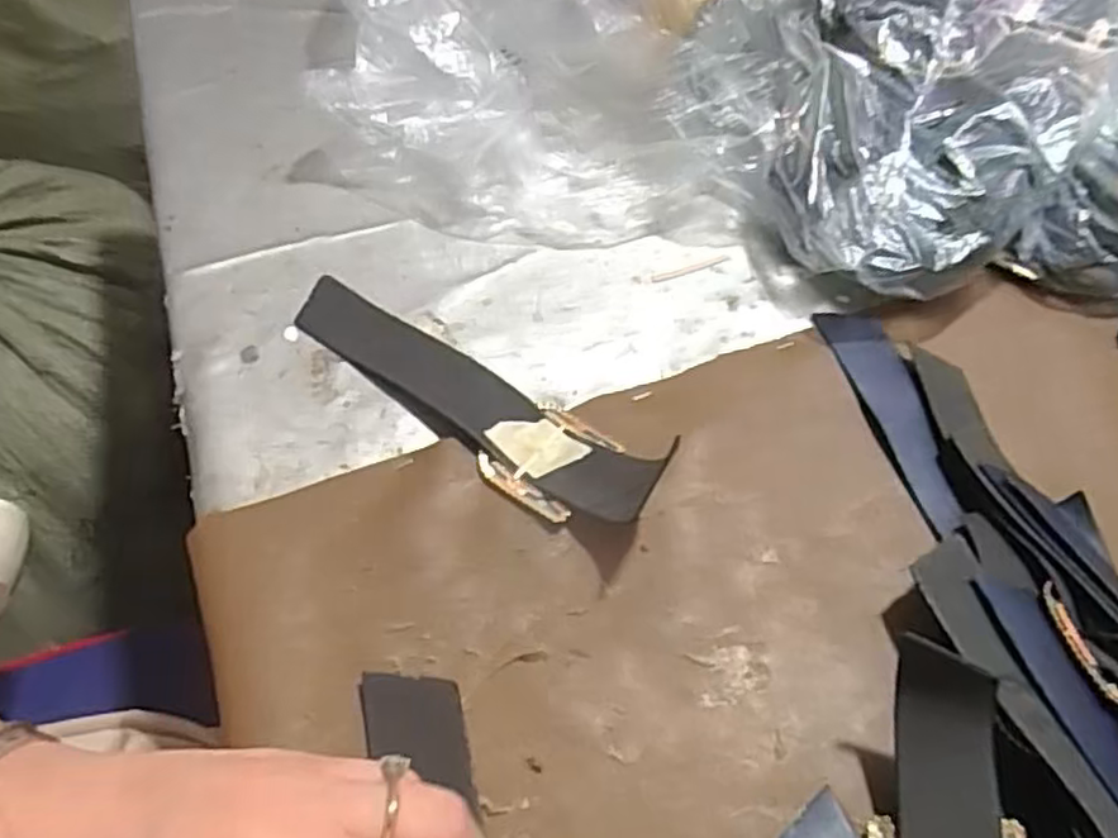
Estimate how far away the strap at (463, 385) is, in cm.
35.9
